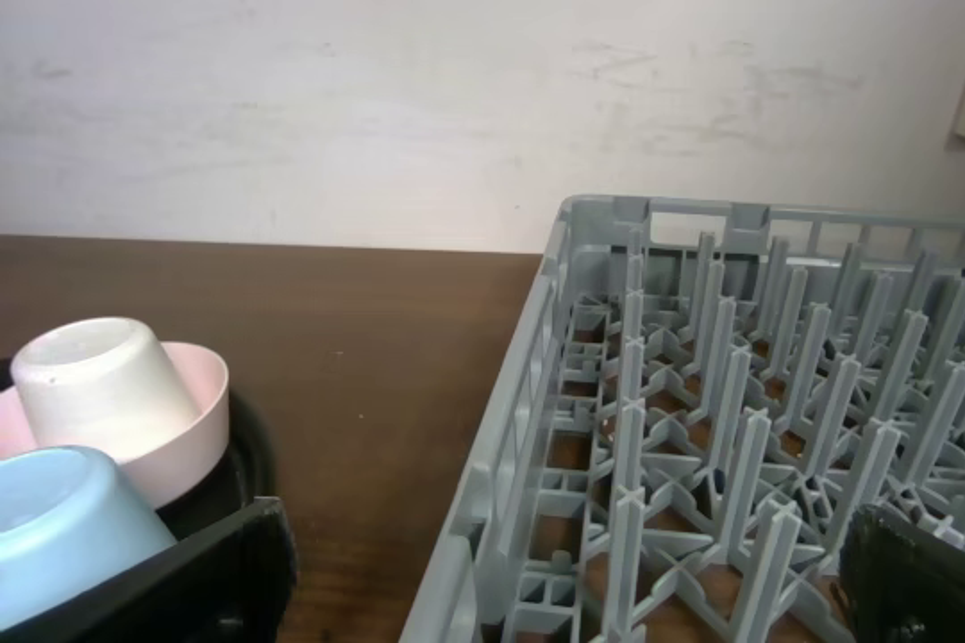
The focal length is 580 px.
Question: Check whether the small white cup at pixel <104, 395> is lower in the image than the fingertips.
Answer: no

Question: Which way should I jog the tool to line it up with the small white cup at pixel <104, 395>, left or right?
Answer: left

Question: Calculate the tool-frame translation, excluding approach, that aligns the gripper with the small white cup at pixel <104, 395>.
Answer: 8.8 in left, 3.1 in down

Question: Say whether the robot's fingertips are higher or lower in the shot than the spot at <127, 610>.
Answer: higher

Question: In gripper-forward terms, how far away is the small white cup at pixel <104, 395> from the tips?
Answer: 6.4 in

